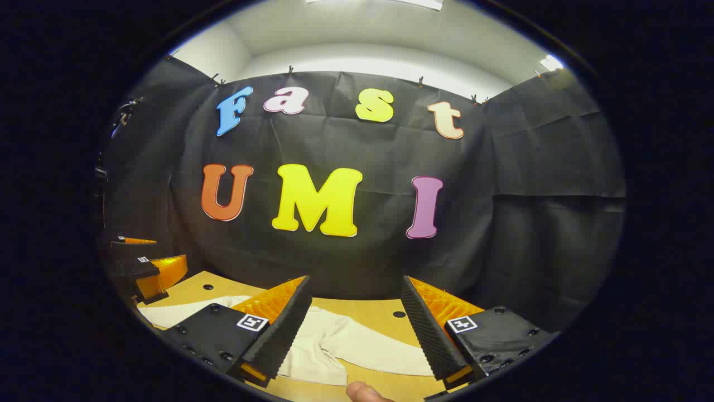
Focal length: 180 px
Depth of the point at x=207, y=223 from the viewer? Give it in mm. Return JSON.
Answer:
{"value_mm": 679}
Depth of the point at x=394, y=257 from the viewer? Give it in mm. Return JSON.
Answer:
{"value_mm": 787}
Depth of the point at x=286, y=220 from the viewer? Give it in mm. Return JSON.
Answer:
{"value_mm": 733}
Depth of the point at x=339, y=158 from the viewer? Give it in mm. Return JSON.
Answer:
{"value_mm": 794}
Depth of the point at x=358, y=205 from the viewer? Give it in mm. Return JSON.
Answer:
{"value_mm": 775}
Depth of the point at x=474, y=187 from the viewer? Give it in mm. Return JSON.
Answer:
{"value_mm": 844}
